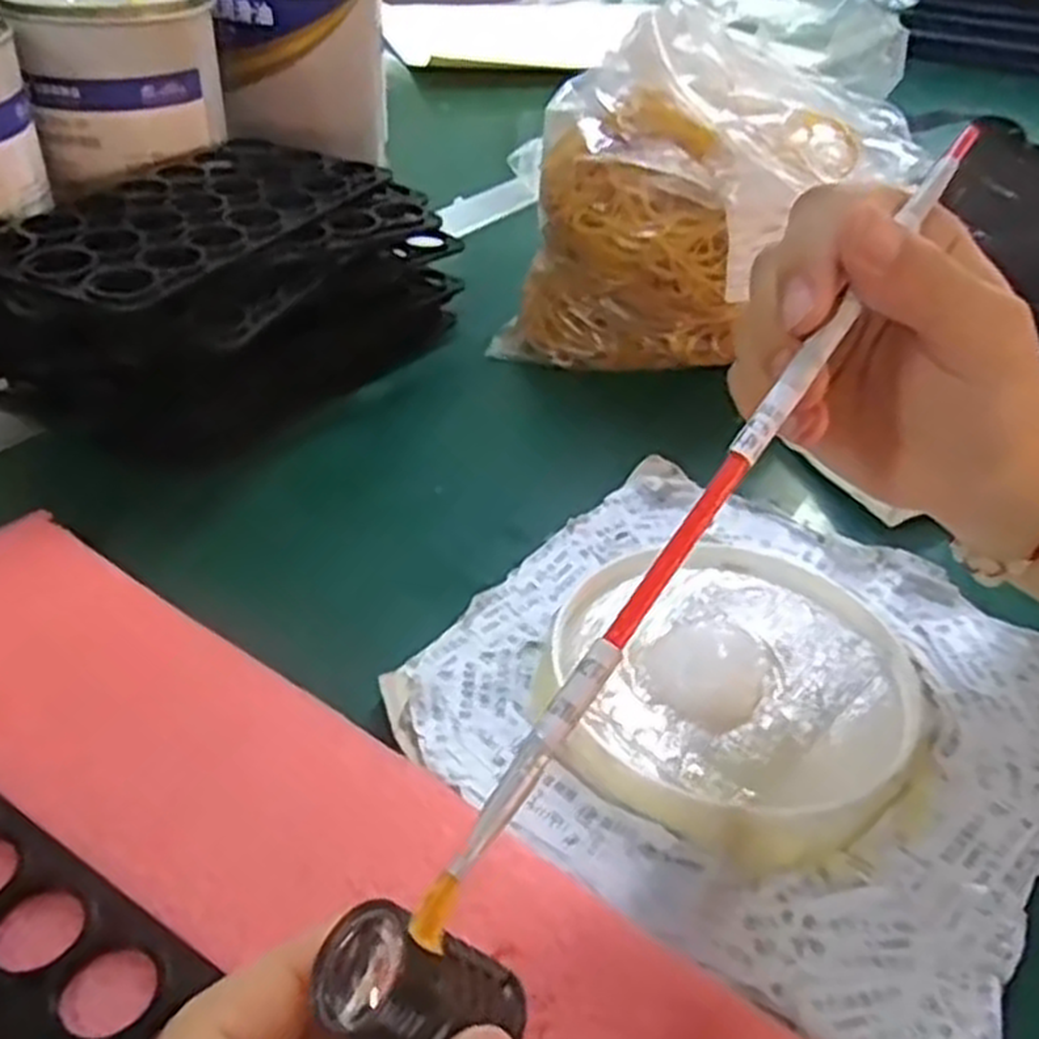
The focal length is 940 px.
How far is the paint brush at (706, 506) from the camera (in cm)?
20.8
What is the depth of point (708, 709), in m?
0.305
